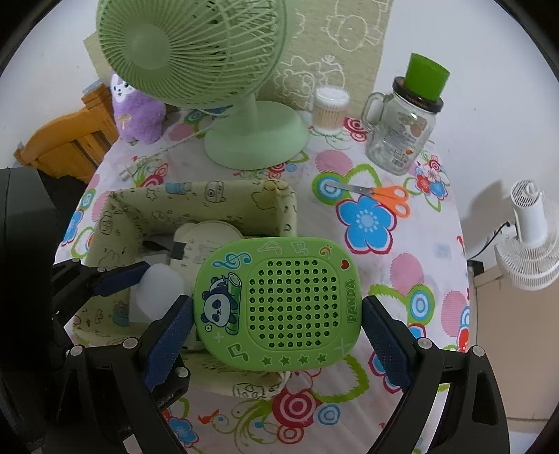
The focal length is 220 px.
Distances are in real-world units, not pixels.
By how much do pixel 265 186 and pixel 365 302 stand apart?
11.1cm

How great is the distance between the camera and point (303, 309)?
106 mm

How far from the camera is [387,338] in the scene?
0.077 m

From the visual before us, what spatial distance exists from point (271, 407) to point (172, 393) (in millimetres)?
148

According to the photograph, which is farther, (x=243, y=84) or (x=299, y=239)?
(x=243, y=84)

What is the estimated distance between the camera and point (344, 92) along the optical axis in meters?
0.272

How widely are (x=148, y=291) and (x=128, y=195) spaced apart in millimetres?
102

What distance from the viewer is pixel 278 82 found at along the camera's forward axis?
319 millimetres

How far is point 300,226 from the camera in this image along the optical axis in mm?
260

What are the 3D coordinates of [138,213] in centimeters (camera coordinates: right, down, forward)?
(-15.5, -2.8, 20.2)

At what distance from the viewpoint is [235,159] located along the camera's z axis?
0.977 ft

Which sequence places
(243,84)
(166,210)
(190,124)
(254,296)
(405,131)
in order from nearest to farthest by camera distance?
(254,296), (243,84), (166,210), (405,131), (190,124)

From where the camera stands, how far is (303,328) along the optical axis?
103 mm

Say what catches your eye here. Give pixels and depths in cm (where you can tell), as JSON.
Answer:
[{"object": "green panda case", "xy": [280, 304], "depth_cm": 10.6}, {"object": "green table fan", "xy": [216, 70], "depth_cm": 12.9}, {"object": "flowered tablecloth", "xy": [413, 265], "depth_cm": 23.4}, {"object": "white fan", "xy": [530, 237]}]

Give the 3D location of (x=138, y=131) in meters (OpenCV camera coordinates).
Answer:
(-0.268, -0.207, 0.310)

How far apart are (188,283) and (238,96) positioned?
188mm

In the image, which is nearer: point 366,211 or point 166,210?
point 166,210

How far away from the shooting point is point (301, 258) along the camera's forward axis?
0.373ft
